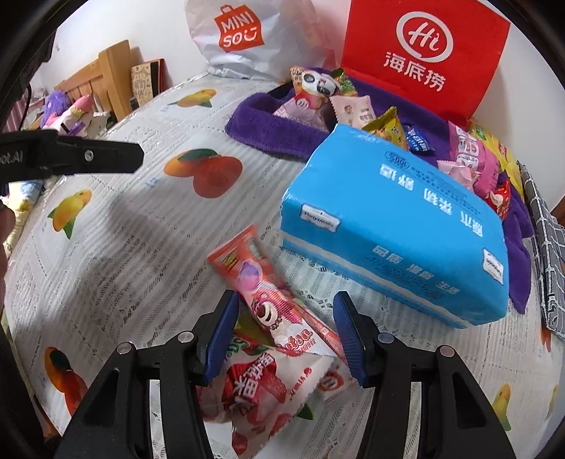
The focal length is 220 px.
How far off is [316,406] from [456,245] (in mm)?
118

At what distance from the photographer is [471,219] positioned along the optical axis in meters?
0.097

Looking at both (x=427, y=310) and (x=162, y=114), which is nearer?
(x=427, y=310)

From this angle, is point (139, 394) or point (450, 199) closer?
point (139, 394)

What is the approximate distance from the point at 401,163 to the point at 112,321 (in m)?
0.214

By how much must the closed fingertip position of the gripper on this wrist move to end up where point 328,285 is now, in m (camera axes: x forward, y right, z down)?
(0.008, 0.026, -0.007)

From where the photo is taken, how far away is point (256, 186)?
0.572 ft

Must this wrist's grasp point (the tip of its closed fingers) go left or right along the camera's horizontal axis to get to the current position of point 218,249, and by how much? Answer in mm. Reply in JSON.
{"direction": "left", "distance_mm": 46}

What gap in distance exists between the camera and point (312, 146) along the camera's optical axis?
17.2cm

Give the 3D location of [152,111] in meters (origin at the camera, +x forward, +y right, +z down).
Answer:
(0.248, -0.211, -0.203)

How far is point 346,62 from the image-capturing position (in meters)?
0.249

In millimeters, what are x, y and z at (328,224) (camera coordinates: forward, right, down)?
(100, 20, -8)

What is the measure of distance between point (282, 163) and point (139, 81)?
0.752 m

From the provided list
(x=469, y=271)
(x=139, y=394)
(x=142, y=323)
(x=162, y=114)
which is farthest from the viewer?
(x=162, y=114)

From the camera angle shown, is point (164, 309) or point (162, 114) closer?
point (164, 309)

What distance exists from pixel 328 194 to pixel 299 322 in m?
0.061

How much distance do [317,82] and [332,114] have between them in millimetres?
37

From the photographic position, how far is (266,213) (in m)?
0.162

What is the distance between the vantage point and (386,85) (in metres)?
0.248

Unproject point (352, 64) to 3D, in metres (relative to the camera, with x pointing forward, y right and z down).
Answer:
(0.248, 0.103, -0.277)

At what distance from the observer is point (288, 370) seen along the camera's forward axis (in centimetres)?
8.4

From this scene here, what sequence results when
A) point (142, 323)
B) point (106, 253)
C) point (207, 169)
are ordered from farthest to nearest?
point (207, 169)
point (106, 253)
point (142, 323)

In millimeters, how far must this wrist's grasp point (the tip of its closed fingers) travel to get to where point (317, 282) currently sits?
23

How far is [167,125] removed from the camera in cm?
22.4

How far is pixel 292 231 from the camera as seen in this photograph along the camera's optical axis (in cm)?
11.9

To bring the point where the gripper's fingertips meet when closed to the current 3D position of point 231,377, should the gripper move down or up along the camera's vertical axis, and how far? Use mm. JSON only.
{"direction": "down", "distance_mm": 23}

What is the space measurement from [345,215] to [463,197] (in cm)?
9.1
